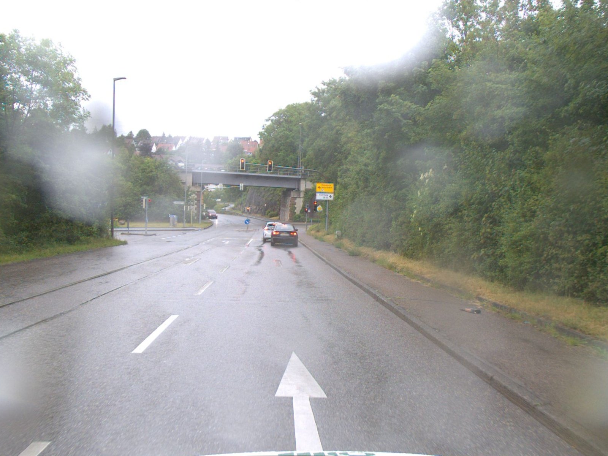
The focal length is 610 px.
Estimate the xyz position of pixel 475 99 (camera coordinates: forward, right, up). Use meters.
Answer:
(19.13, 5.35, 3.81)

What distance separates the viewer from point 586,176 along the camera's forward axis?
36.6 ft

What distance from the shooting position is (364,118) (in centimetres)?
3181

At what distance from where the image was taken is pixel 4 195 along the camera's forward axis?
76.4ft

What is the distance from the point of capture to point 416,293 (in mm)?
13947

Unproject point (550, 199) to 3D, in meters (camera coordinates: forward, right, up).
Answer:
(12.53, 5.00, 0.56)

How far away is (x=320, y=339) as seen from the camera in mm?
8194

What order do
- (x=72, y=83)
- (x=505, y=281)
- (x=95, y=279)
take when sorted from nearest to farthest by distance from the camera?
(x=505, y=281) < (x=95, y=279) < (x=72, y=83)

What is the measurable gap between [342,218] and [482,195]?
30.5m

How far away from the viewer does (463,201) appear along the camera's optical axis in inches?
706

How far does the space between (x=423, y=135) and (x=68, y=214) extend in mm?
17969

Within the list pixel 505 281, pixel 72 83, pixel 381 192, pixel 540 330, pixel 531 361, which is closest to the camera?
pixel 531 361

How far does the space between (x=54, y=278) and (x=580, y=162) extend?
12.6 meters

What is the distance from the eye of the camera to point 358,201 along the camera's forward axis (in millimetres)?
38384

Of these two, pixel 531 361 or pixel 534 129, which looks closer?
pixel 531 361

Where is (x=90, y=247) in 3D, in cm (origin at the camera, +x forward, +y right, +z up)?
(3071, -1073, -94)

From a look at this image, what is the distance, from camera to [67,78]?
23.8 metres

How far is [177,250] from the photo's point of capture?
1254 inches

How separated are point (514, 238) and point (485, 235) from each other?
7.60 ft

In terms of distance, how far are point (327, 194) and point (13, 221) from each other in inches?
1363

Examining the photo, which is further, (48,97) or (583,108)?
(48,97)

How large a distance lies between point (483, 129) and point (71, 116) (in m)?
15.7

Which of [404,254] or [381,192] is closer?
[404,254]
